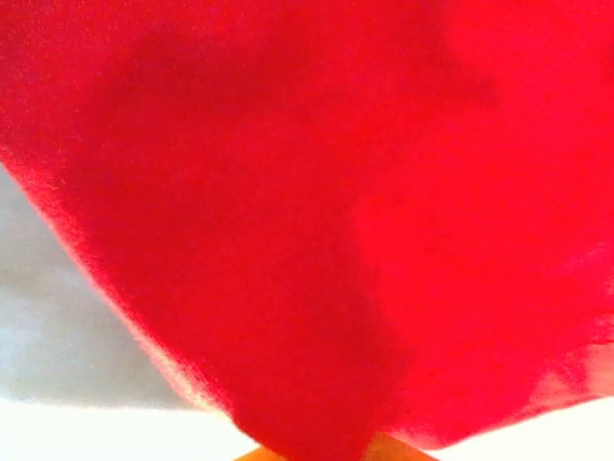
I'd like to know the distance between the spot at (597,285) and the shirt at (371,210). I need it in millimeters.
My estimate is 45 millimeters.
depth from camera for the shirt at (371,210)
I need it in millimeters.
That's 83 millimeters.
Estimate, in the real 3D scene, the distance from the spot at (46,258) to the spot at (277,135). I need it in millimeters.
They're about 42 millimeters apart.
Next, the distance between the spot at (320,188) and the spot at (445,11). I need it in millimeters.
Close to 30 millimeters.
